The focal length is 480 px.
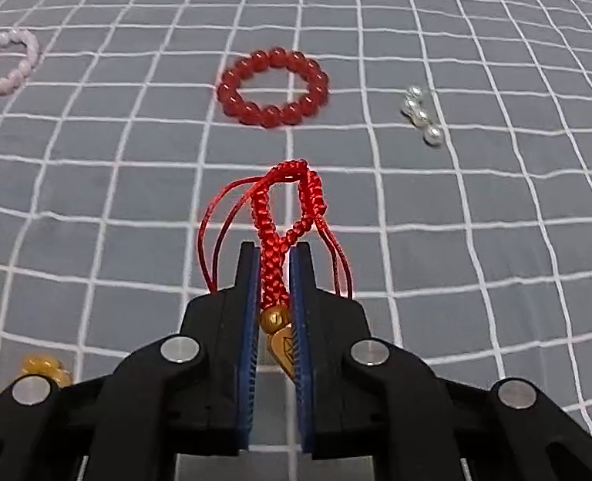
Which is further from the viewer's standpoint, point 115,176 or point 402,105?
point 402,105

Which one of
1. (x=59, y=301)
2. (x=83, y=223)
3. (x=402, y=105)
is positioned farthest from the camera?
(x=402, y=105)

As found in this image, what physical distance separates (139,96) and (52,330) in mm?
164

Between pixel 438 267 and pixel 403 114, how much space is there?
0.111 m

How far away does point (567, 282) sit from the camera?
0.235m

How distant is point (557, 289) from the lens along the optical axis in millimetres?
233

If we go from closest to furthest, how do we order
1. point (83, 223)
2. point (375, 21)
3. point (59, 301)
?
point (59, 301), point (83, 223), point (375, 21)

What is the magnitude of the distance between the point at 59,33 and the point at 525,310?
0.391m

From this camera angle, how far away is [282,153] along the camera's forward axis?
0.271 meters

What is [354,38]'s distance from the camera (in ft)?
1.113

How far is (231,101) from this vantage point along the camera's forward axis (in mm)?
288

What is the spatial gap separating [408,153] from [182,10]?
228mm

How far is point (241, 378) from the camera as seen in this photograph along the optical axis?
0.076 meters

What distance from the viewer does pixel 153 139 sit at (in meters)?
0.273

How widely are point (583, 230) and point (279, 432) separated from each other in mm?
207

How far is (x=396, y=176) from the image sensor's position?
267 millimetres

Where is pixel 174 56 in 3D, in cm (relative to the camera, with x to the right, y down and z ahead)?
(-8.9, -13.1, 31.8)

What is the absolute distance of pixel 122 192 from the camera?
253mm

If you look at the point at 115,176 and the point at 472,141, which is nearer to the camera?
the point at 115,176

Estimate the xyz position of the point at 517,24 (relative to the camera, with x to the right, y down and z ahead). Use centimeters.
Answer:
(20.8, -18.8, 36.9)

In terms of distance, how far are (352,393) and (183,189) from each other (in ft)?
0.663

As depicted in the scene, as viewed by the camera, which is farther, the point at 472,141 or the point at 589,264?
the point at 472,141

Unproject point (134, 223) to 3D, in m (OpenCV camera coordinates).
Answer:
(-0.086, -0.007, 0.245)
